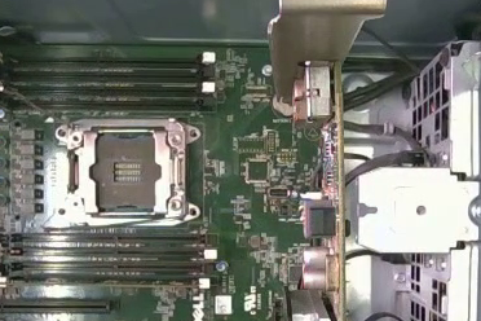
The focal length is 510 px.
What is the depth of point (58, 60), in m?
0.359
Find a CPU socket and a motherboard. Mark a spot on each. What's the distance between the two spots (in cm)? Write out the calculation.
CPU socket: at (127, 162), depth ≈ 36.1 cm
Motherboard: at (113, 249), depth ≈ 36.2 cm
Offset in the image plane ≈ 6.2 cm
Depth offset = 36.2 − 36.1 = 0.1 cm
Total distance = √(offset in the image plane² + depth offset²) = √(6.2² + 0.1²) = 6.2 cm
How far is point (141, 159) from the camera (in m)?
0.362
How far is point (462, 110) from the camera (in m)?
0.291
